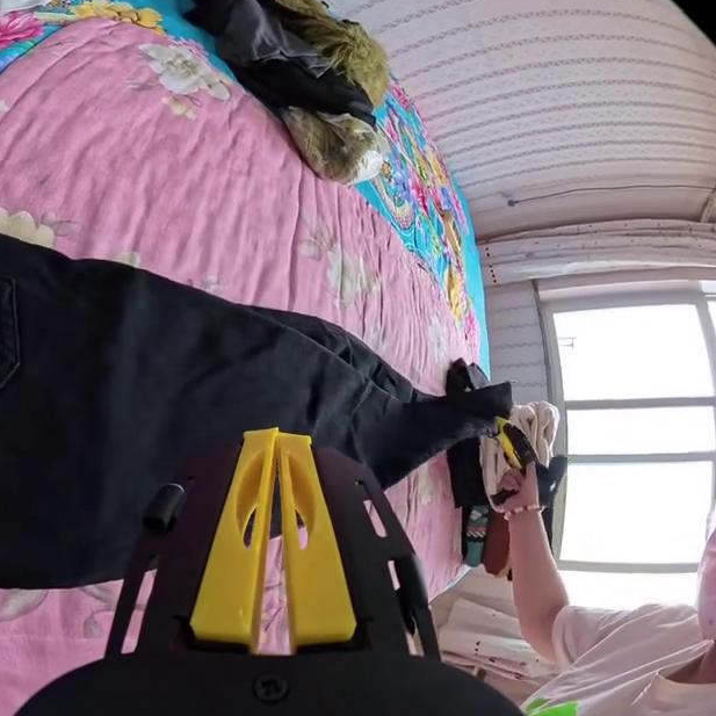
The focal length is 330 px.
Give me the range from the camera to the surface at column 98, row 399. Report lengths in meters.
0.138 meters, roughly.

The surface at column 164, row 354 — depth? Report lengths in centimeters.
Roughly 18.7 centimeters.

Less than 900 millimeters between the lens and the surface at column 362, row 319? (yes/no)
yes

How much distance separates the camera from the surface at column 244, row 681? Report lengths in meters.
I'd estimate 0.033 meters.

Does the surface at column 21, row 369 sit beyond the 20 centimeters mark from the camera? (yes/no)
no

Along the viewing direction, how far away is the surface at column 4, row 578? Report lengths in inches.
Roughly 2.7 inches.

